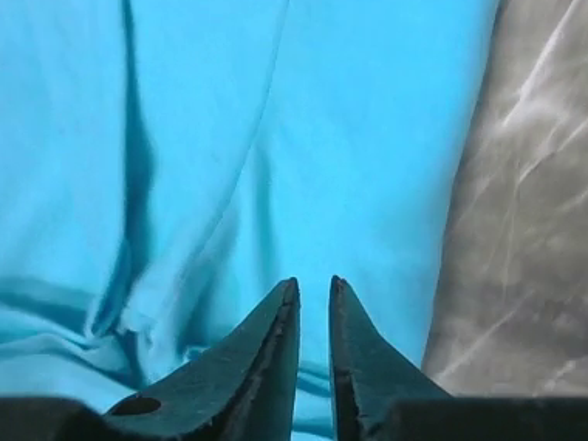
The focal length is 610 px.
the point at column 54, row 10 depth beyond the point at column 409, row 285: 3.6 centimetres
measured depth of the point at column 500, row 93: 18.0 centimetres
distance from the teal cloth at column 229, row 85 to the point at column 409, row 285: 9.0 centimetres
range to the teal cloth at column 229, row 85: 20.9 centimetres
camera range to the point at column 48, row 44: 23.4 centimetres
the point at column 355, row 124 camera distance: 19.6 centimetres
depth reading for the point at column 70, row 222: 24.2 centimetres
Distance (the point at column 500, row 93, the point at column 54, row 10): 16.5 centimetres
